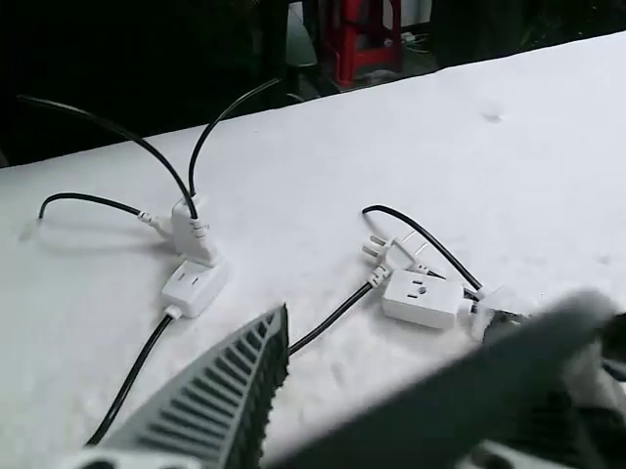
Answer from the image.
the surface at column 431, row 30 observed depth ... 67 in
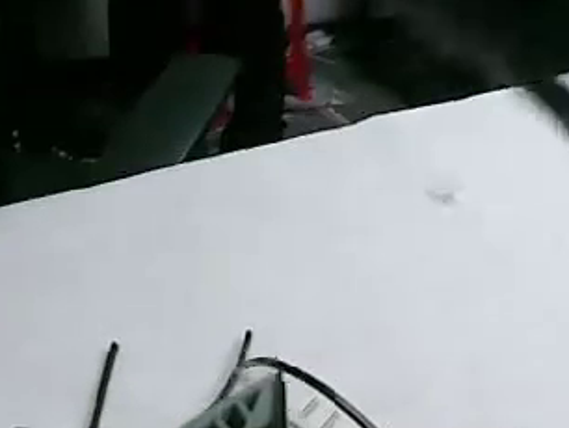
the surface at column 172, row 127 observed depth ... 26 in
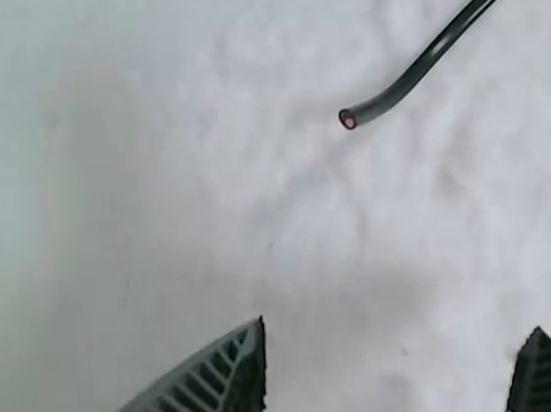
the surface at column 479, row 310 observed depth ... 6 in
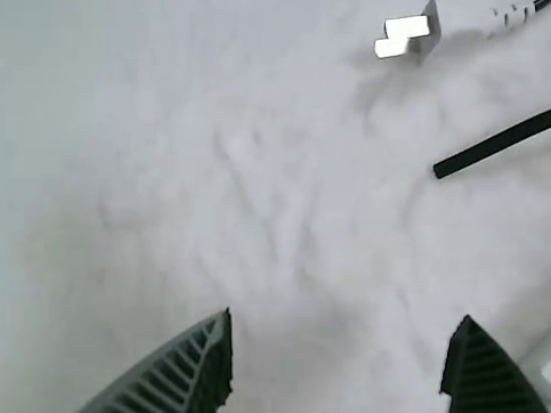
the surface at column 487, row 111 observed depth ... 6 in
